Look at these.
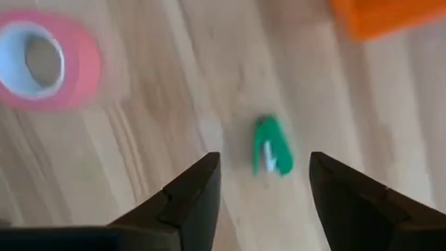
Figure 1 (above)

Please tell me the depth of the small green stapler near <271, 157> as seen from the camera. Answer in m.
The small green stapler near <271, 157> has a depth from the camera of 0.188 m.
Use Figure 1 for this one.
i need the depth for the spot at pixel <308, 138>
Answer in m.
The photo places the spot at pixel <308, 138> at a depth of 0.196 m.
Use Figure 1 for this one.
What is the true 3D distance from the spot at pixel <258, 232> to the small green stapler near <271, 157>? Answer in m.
Straight-line distance, the spot at pixel <258, 232> to the small green stapler near <271, 157>: 0.065 m.
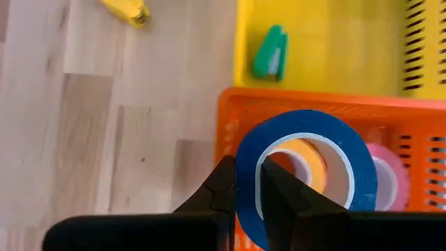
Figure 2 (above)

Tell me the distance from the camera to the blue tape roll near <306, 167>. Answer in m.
The blue tape roll near <306, 167> sits 0.110 m from the camera.
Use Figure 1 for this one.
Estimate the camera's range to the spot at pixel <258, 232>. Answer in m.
The estimated depth of the spot at pixel <258, 232> from the camera is 0.216 m.
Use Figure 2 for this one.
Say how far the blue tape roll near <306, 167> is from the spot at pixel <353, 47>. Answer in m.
Measured in 3D, the distance from the blue tape roll near <306, 167> to the spot at pixel <353, 47> is 0.131 m.
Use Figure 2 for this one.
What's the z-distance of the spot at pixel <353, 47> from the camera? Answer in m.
The depth of the spot at pixel <353, 47> is 0.185 m.
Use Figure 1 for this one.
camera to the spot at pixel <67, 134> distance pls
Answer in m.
The spot at pixel <67, 134> appears at a camera distance of 0.206 m.
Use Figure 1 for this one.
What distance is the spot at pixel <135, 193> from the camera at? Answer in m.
The distance from the camera to the spot at pixel <135, 193> is 0.214 m.
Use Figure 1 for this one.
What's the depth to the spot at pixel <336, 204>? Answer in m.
Seen from the camera, the spot at pixel <336, 204> lies at a depth of 0.081 m.
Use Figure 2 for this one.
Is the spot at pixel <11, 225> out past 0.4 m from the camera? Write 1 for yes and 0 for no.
0
